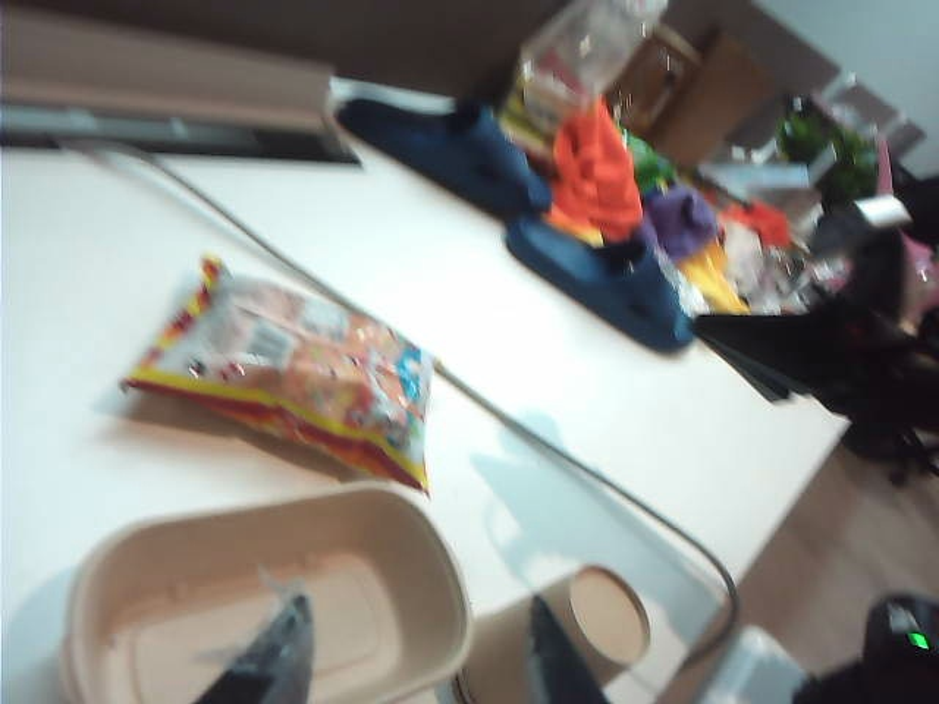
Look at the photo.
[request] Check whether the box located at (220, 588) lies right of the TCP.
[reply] no
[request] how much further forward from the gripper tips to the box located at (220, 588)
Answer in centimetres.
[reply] about 17.6 cm
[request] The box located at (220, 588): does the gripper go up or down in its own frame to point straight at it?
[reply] down
